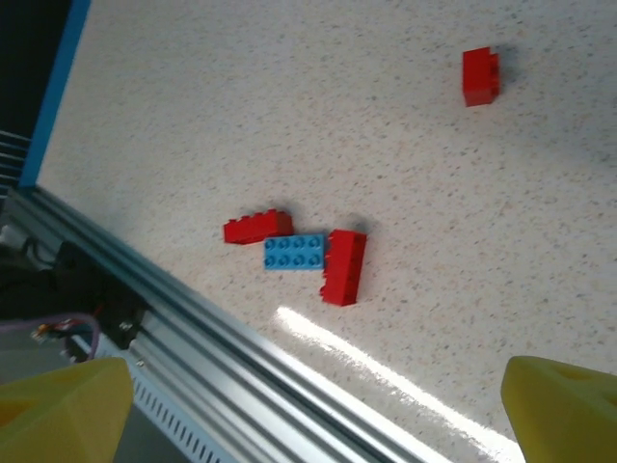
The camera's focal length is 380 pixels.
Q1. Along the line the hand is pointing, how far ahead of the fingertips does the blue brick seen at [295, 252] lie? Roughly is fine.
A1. 0.24 m

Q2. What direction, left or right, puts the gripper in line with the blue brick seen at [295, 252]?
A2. Left

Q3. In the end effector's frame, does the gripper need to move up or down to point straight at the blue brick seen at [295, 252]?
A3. Down

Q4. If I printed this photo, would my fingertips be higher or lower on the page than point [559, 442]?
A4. Higher

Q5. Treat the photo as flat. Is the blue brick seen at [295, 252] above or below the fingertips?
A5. Above

